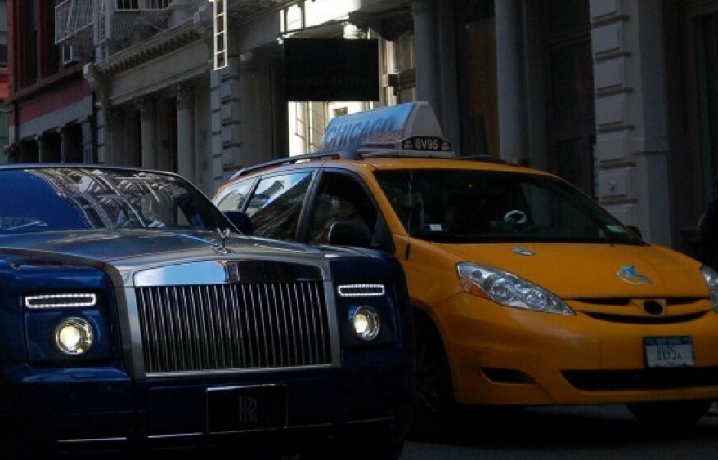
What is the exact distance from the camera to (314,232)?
404 inches

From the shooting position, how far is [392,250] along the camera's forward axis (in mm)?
9514

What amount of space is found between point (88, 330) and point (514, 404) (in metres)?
3.17

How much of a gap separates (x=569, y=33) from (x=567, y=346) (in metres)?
12.2

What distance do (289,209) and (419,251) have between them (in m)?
1.65

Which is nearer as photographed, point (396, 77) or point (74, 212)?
point (74, 212)

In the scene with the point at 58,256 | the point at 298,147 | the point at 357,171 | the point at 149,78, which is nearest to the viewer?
the point at 58,256

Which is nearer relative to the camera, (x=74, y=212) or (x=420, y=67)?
(x=74, y=212)

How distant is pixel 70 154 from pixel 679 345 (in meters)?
32.9

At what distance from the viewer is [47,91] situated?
41.3 metres

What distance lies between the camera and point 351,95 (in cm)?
2327

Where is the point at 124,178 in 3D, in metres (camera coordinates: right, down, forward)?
(-1.33, -0.29, 8.49)

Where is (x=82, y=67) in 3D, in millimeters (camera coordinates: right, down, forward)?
(-6939, -4079, 37414)

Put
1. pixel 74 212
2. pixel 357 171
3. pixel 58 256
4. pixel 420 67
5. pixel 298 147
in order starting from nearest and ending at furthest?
1. pixel 58 256
2. pixel 74 212
3. pixel 357 171
4. pixel 420 67
5. pixel 298 147

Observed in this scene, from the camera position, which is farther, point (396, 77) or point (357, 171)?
point (396, 77)

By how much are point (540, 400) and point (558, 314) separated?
0.50m

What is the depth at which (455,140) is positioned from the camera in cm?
2264

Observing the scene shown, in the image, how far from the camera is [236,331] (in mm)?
6436

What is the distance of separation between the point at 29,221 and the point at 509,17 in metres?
13.3

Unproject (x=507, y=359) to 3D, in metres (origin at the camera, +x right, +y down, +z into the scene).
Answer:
(0.84, 0.74, 8.55)

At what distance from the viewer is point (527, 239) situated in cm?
944

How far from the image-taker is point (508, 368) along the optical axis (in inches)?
338

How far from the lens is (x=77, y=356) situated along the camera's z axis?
20.4 feet
